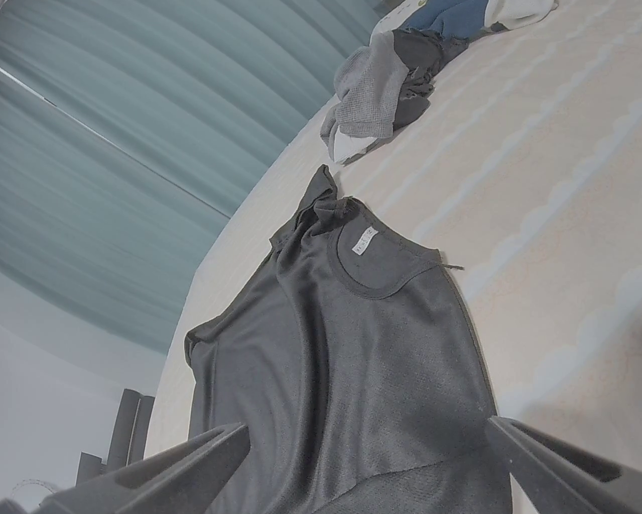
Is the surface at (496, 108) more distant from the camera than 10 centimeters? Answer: Yep
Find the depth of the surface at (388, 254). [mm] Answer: 226 millimeters
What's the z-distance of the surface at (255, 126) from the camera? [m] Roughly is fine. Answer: 1.45 meters
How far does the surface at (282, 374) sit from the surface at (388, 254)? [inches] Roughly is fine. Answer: 6 inches
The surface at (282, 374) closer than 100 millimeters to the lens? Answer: Nope
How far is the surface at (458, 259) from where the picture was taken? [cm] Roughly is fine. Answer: 17 centimeters
